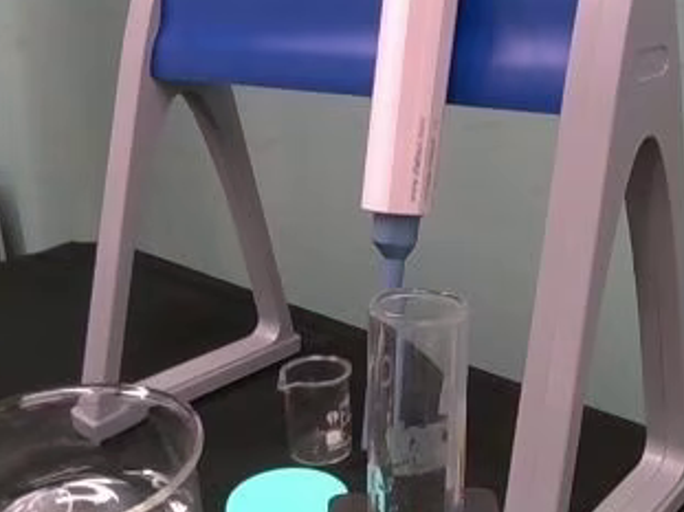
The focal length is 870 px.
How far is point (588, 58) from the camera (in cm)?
30.7
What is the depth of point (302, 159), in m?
1.05
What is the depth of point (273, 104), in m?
1.06
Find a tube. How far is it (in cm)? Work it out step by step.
Position in the image: (418, 337)
Opposite edges: (370, 492), (462, 492)
Size in pixels = 462 − 370 = 92 px
Physical size ≈ 1.6 cm
Distance from the camera = focal length × physical size ÷ size in pixels = 870 × 1.6 ÷ 92 = 15.1 cm
